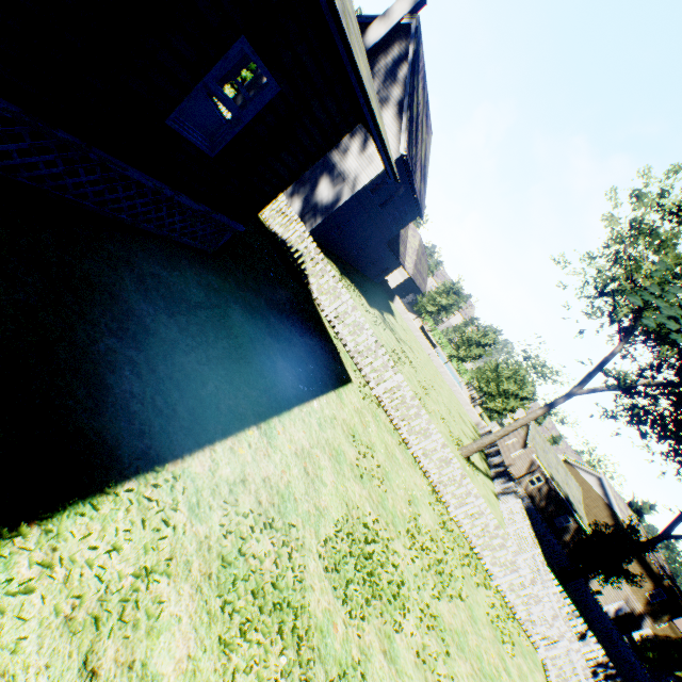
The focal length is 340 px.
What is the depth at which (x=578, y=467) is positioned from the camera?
167 feet

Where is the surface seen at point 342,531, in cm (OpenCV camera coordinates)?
(3, 347, 623)

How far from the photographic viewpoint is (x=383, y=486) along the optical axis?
28.8ft

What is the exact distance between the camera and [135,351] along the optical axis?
470 cm

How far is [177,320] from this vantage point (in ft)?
18.9

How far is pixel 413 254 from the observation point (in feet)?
155

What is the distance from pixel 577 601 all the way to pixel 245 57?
36.3 meters

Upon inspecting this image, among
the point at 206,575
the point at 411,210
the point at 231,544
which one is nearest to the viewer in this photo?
the point at 206,575

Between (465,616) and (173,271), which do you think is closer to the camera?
(173,271)

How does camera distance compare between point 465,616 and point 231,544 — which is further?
point 465,616

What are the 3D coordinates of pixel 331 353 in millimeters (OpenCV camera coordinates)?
(-306, 414, 11531)

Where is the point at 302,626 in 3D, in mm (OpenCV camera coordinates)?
(-494, 3621, 4332)

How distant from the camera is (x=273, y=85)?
17.6 feet

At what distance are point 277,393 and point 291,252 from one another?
8.08 meters

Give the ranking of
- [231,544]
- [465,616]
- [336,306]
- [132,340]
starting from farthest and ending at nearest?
[336,306] > [465,616] > [132,340] > [231,544]

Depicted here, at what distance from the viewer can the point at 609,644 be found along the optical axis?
2442 centimetres

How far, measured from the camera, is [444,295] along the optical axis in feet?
132

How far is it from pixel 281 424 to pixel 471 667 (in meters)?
6.59

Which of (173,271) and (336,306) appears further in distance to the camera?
(336,306)

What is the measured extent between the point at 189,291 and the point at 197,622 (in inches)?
204

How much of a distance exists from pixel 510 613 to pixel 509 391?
1190 inches

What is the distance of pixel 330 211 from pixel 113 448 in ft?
61.0

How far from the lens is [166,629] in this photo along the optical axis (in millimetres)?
3133
